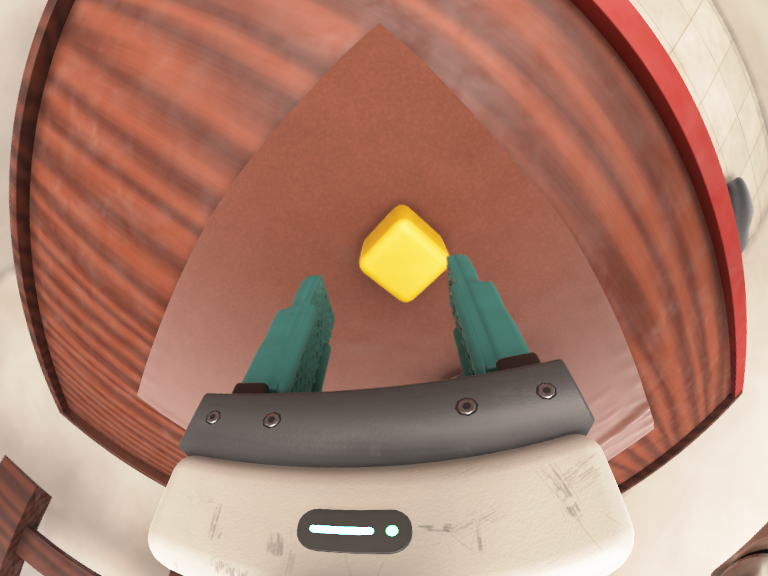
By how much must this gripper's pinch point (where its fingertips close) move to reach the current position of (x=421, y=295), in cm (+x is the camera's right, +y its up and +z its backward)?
(3.2, -0.6, -12.2)

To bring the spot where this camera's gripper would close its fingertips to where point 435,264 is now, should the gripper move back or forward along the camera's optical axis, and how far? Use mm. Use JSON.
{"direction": "forward", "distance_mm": 50}

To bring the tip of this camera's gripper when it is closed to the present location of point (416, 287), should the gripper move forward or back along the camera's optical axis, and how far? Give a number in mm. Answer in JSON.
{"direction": "forward", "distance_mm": 59}

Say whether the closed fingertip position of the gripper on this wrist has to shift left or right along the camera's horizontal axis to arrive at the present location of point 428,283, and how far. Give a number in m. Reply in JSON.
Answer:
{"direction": "right", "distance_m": 0.029}

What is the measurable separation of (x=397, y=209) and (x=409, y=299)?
66 millimetres

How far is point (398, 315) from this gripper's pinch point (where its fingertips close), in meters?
0.135

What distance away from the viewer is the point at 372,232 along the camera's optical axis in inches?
9.17

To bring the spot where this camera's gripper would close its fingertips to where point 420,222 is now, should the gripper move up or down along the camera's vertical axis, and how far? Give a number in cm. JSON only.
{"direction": "up", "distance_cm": 4.8}

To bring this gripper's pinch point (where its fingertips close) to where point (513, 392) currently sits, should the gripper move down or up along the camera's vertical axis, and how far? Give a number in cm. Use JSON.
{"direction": "down", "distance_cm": 2.2}

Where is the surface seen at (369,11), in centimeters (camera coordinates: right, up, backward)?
(-1.1, 20.4, -15.9)

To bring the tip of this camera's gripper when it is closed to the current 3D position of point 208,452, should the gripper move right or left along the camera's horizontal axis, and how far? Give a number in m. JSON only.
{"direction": "left", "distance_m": 0.042}

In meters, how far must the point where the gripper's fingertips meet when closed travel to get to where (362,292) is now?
0.123

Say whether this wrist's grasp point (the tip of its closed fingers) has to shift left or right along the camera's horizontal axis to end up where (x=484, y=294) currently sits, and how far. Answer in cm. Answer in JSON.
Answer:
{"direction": "right", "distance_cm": 3.5}

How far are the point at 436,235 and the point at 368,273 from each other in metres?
0.060

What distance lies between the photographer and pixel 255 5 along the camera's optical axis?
0.494ft

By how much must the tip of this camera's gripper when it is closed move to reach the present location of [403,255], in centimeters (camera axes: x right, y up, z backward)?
(1.1, 2.2, -4.7)

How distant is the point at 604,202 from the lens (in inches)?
8.90

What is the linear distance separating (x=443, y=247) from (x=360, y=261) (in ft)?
0.193

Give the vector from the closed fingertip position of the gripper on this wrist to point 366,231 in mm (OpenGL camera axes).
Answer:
(-16, 46, -91)

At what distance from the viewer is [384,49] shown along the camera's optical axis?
17.2 cm
